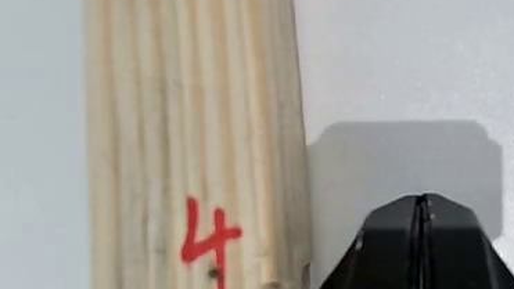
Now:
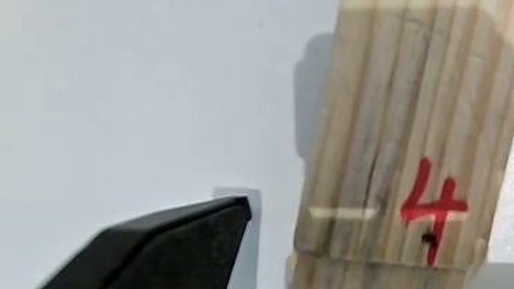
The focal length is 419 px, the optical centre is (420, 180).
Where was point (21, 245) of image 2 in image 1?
out of view
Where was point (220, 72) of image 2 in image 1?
[31, 166]
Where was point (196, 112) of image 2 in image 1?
[12, 208]
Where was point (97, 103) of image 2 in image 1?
out of view
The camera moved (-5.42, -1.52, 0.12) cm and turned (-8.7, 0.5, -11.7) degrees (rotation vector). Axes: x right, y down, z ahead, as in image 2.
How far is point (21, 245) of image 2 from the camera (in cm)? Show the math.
Match in image 1: out of view, so can't triangulate
Depth by eye ≈ 12.3 cm
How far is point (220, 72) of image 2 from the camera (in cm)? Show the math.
Match in image 1: (31, 166)
Lens distortion: small
Corrected for the turn = (31, 166) rotated by (8.7, -0.5, 11.7) degrees = (30, 19)
Parallax in x = 30 - 220 = -190 px
Pixels from centre = 30 - 420 = -390 px
Depth = (focal length × move right - pixels from centre × move ahead) / parallax = (419 × (-5.42) - (-390) × 0.12) / (-190) = (-2270.98 - (-46.8)) / (-190) = -2224.18 / (-190) = 11.7 cm
